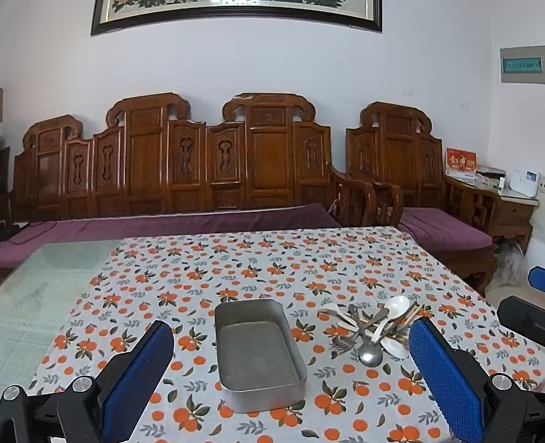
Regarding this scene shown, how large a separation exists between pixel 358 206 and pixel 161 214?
1.050 metres

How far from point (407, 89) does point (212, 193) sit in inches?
55.53

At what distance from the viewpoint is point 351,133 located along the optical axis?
5.426ft

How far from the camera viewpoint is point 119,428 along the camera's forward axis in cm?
6.1

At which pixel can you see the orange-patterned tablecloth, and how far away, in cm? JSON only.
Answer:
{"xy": [273, 439], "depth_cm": 30.6}

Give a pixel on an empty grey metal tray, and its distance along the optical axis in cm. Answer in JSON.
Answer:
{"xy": [260, 353], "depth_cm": 46.3}

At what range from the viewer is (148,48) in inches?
55.31

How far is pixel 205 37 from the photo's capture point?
1432mm

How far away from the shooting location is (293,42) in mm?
1500

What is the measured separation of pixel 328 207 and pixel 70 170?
1.592 metres

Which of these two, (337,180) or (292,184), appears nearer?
(337,180)

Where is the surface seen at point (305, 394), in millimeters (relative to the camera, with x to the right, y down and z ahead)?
(47, 258, 380)

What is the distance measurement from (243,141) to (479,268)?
1460 mm

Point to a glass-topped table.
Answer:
(7,320)

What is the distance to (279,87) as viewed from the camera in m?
1.579

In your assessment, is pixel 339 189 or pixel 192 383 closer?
pixel 192 383

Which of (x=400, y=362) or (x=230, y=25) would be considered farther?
(x=230, y=25)

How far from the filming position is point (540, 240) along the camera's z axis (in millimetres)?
1325

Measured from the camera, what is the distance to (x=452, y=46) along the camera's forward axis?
1546 mm

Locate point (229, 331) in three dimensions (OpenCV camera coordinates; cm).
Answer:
(-8.2, 20.4, 51.6)
